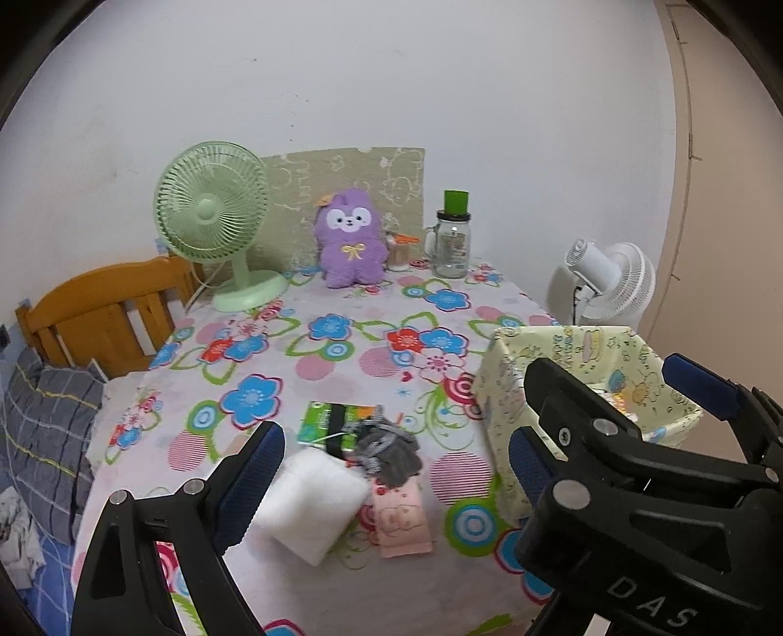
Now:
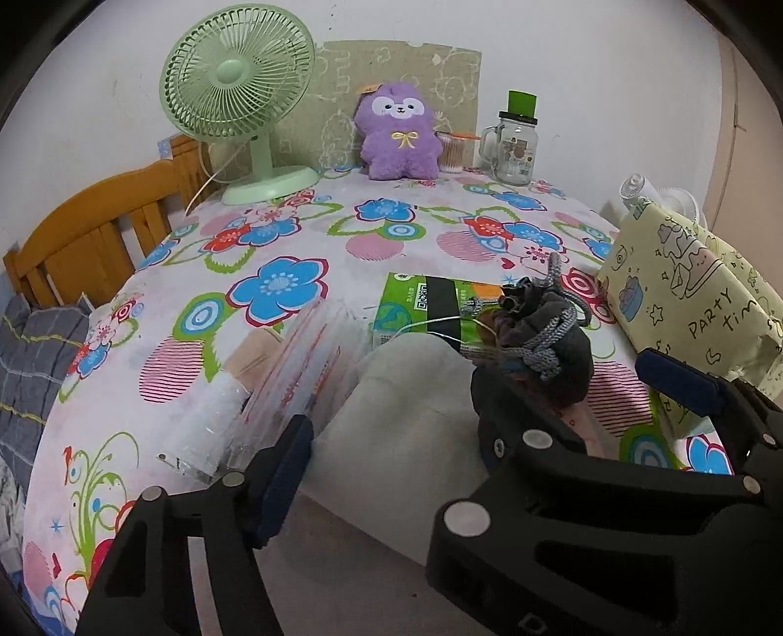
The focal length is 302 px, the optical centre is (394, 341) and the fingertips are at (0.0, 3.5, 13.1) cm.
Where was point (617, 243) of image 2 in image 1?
[484, 360]
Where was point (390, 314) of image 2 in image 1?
[305, 432]
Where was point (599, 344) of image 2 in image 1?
[458, 439]
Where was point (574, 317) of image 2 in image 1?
[394, 438]
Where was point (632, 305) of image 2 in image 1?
[488, 415]
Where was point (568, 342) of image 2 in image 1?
[387, 453]
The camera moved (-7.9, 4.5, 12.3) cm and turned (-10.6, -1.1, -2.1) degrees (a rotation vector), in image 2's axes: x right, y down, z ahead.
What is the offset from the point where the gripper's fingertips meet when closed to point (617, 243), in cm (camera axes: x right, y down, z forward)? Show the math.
Match in image 1: (484, 360)
Lens distortion: too large to triangulate
Depth ≈ 18.7 cm
Right of the camera ≈ 18.2 cm
Down from the camera ≈ -8.0 cm
From the fingertips = (right, down, depth) - fingertips = (18.2, -8.0, 18.7) - (0.0, 3.5, 13.1) = (18.2, -11.5, 5.6) cm
Would the fingertips close on that exact spot? no
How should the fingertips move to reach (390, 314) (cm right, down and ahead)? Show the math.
Match in image 1: (305, 432)
Lens distortion: too large to triangulate
Depth ≈ 16.2 cm
Right of the camera = (x - centre x) * depth / focal length = (390 - 394) * 16.2 / 302 = -0.2 cm
Down from the camera = (y - centre y) * depth / focal length = (314 - 341) * 16.2 / 302 = -1.4 cm
From the fingertips = (right, down, depth) - fingertips = (-0.2, -1.4, 16.2) - (0.0, 3.5, 13.1) = (-0.2, -4.9, 3.1) cm
Would the fingertips close on that exact spot? no
